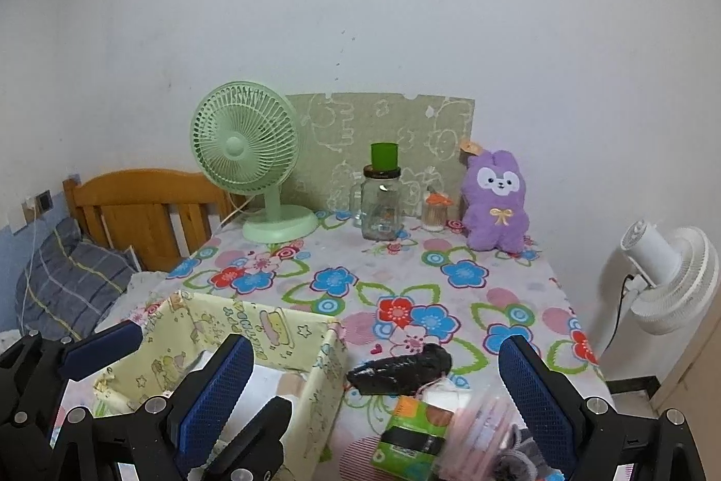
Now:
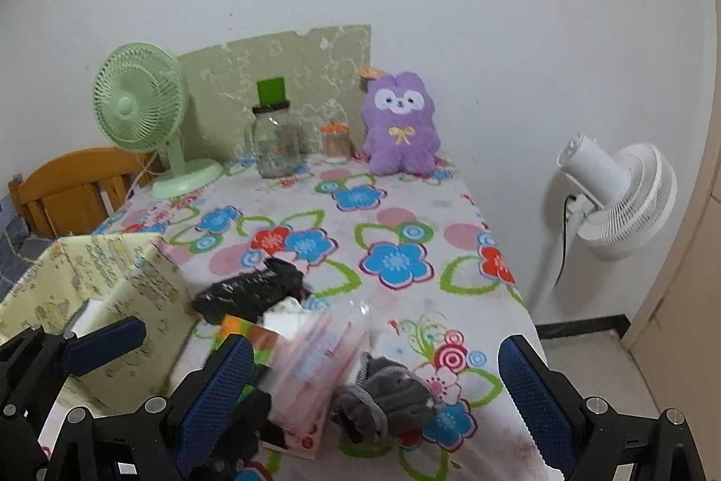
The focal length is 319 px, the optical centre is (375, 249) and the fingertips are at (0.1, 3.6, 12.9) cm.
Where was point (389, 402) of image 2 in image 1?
[537, 460]
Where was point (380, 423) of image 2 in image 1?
[533, 476]
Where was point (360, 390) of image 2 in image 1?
[519, 453]
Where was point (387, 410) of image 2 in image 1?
[537, 467]
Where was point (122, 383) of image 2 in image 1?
[310, 461]
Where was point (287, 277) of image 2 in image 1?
[443, 361]
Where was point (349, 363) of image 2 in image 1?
[504, 433]
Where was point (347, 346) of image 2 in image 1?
[505, 421]
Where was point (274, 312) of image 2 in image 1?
[433, 391]
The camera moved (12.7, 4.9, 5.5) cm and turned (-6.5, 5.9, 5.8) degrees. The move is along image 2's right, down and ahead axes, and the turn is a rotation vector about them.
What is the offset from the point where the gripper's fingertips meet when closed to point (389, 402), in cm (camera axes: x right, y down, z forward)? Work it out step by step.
In image 1: (537, 460)
Lens distortion: too large to triangulate
Estimated depth ~ 18.2 cm
Right of the camera ~ 0.9 cm
Down from the camera ~ 9.5 cm
From the fingertips = (right, down, depth) - fingertips = (0.9, 9.5, 18.2) - (0.1, 3.6, 12.9) = (0.8, 5.9, 5.3) cm
Between the fingers? no
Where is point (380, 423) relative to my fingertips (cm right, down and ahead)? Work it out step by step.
In image 1: (533, 476)
Lens distortion: too large to triangulate
Estimated depth ~ 17.1 cm
Right of the camera ~ 0.3 cm
Down from the camera ~ 10.4 cm
From the fingertips = (right, down, depth) - fingertips = (0.3, 10.4, 17.1) - (0.1, 3.6, 12.9) = (0.2, 6.8, 4.2) cm
Between the fingers? no
